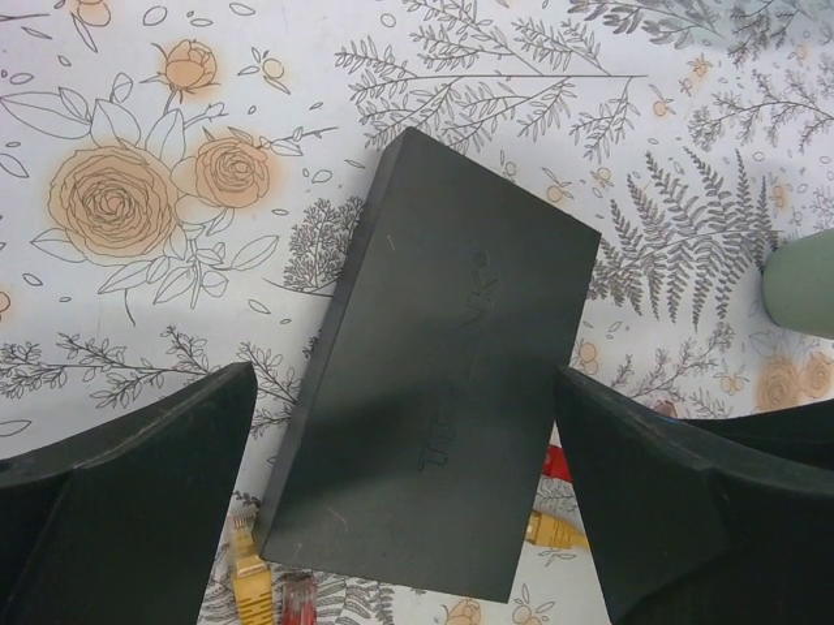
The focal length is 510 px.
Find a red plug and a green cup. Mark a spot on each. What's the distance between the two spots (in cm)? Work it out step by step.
Red plug: at (554, 468), depth ≈ 21.9 cm
Green cup: at (798, 280), depth ≈ 28.2 cm
Offset across the image ≈ 17.7 cm
Depth offset = 28.2 − 21.9 = 6.3 cm
Straight-line distance = √(offset across the image² + depth offset²) = √(17.7² + 6.3²) = 18.8 cm
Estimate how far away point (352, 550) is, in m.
0.172
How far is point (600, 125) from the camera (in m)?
0.257
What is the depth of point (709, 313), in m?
0.287
